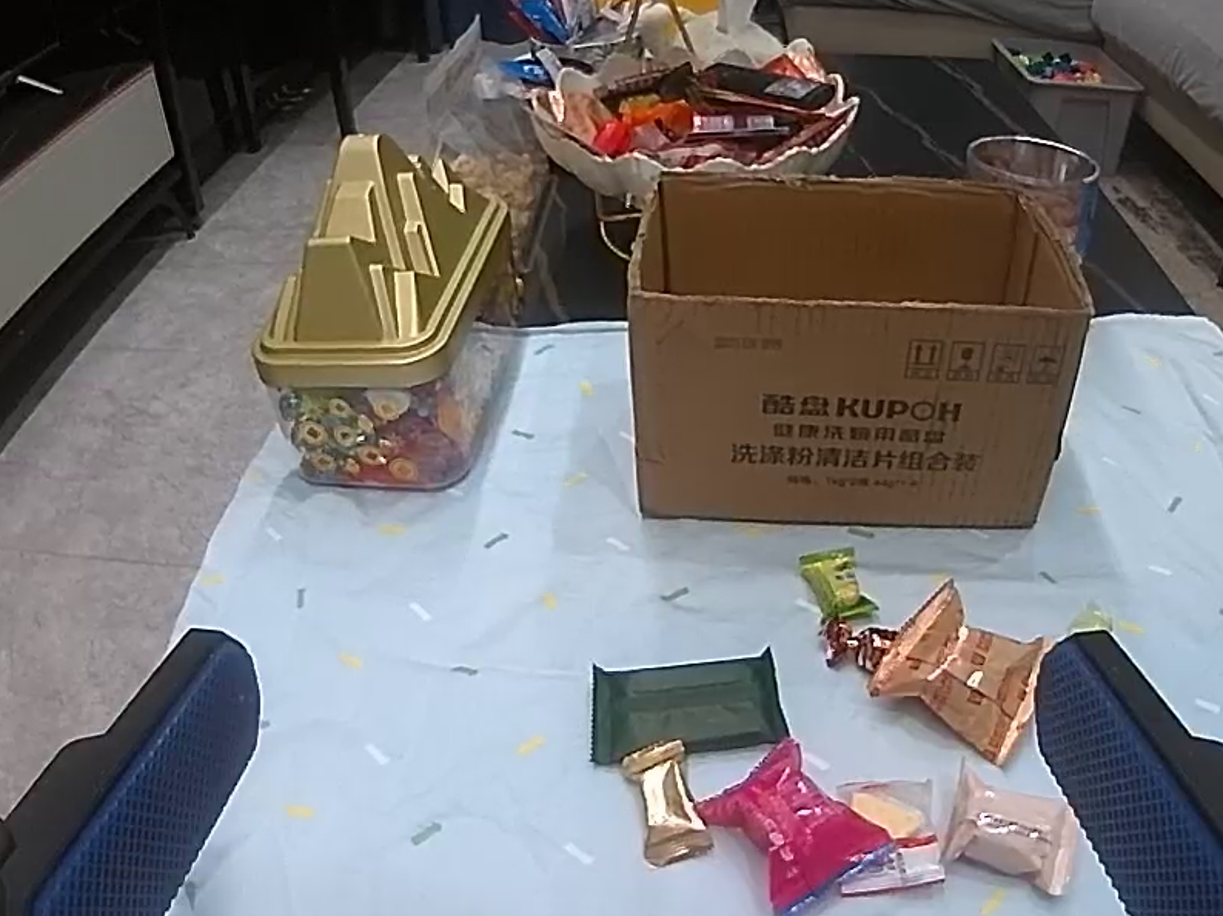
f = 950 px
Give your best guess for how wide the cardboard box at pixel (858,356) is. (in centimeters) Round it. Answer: I'd say 23 cm.
